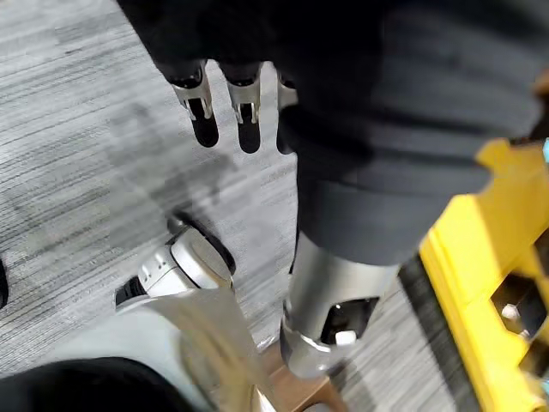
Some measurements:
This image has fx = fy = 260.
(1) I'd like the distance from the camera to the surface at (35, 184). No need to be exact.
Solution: 0.51m
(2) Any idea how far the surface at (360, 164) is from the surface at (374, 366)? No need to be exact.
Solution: 0.86m
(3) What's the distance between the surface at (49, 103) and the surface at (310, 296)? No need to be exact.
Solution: 0.67m
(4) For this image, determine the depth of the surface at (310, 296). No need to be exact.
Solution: 0.10m
